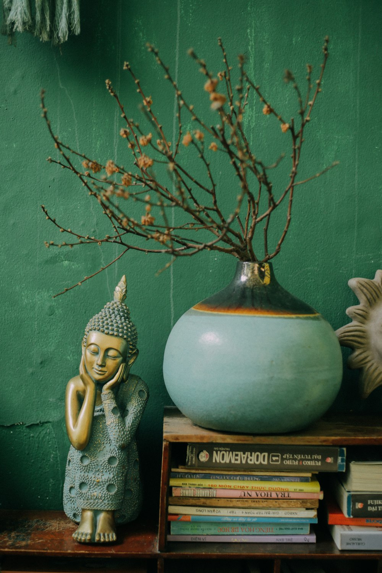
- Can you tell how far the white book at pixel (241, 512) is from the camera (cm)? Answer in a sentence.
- From where the picture was taken, the white book at pixel (241, 512) is about 102.8 cm away.
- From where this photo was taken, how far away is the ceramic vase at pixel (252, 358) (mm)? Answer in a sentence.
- The camera is separated from the ceramic vase at pixel (252, 358) by 958 mm.
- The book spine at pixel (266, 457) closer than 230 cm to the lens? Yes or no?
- yes
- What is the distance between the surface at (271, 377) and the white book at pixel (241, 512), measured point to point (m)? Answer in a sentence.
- The actual distance between the surface at (271, 377) and the white book at pixel (241, 512) is close to 0.209 m.
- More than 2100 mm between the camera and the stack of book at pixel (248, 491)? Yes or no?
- no
